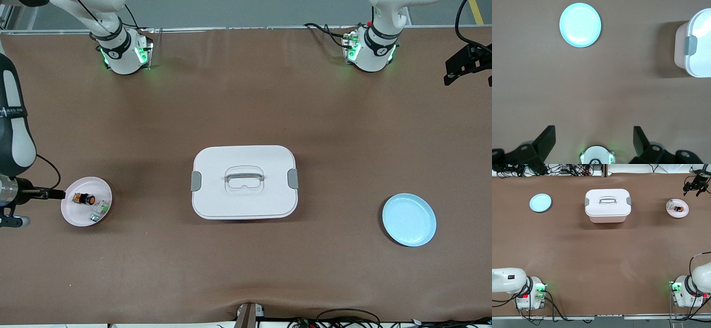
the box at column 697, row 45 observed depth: 46.8cm.
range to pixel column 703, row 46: 47.0cm.
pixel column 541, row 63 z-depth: 64.3cm.
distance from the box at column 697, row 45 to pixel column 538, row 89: 71.4cm.
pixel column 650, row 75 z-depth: 65.1cm.
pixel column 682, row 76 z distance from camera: 65.0cm.
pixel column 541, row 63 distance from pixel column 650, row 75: 53.5cm.
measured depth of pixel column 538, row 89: 67.3cm.
